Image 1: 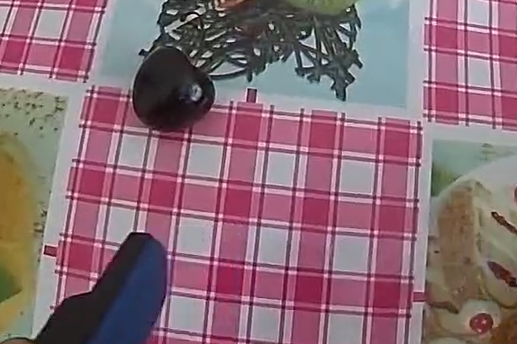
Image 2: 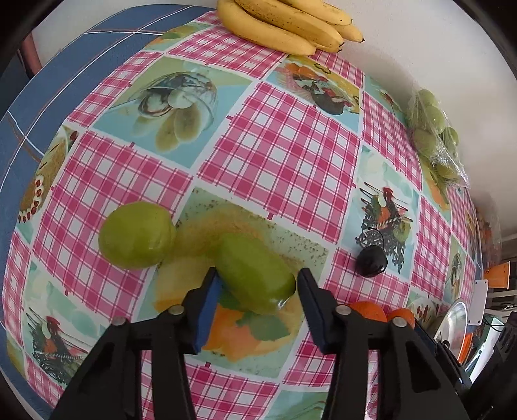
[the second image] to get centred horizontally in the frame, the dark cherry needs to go left.
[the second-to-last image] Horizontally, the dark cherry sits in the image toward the left.
